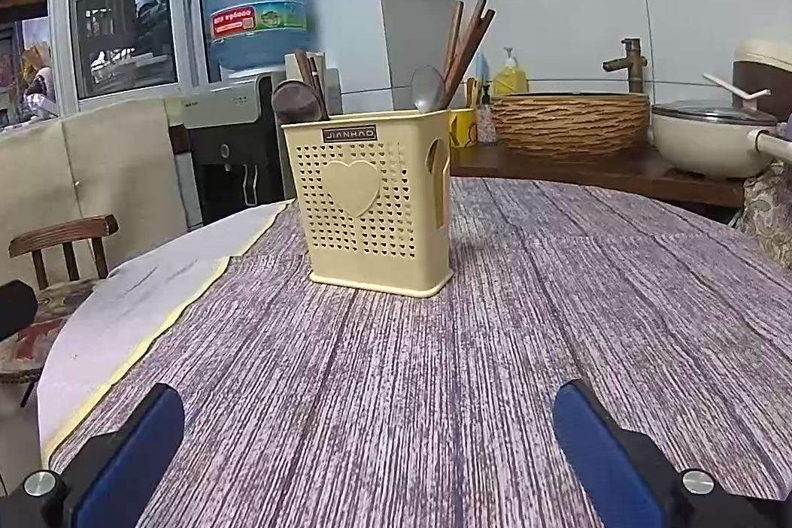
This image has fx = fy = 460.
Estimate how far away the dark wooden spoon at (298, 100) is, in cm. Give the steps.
Physical span ≈ 4.4 cm
Endpoints: (272, 104), (322, 98)
Span in the image = √((322 − 272)² + (104 − 98)²) = 50 px
Depth = focal length × physical span ÷ span in the image = 460 × 4.4 ÷ 50 = 40.5 cm
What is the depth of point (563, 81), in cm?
116.7
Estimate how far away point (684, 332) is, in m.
0.281
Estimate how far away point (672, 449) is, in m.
0.186
